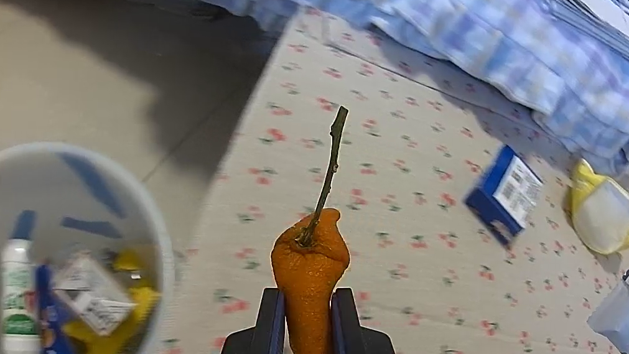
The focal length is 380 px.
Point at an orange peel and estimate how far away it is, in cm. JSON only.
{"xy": [312, 300], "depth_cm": 11.9}
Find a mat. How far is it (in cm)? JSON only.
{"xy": [384, 282], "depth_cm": 26.0}
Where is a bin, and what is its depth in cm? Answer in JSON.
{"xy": [38, 282], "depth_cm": 26.8}
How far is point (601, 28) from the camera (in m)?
0.322
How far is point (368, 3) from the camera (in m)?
0.386
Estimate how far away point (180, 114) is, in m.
0.690
